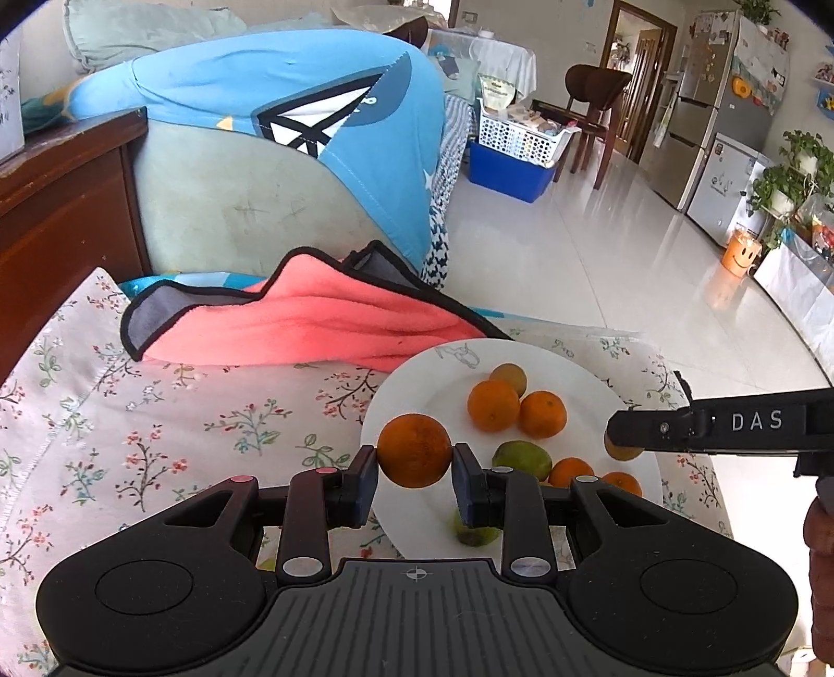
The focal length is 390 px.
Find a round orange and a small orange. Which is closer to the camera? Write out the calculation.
Round orange: pixel (412, 445), depth: about 13.9 cm
Small orange: pixel (542, 417), depth: about 24.0 cm
Depths: 13.9 < 24.0
Closer: round orange
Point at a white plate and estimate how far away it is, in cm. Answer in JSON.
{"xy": [432, 384], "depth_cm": 26.5}
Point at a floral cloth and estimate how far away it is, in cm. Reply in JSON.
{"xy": [105, 440], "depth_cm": 19.8}
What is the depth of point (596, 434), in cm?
25.9
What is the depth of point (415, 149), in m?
0.285
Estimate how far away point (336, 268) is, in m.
0.285
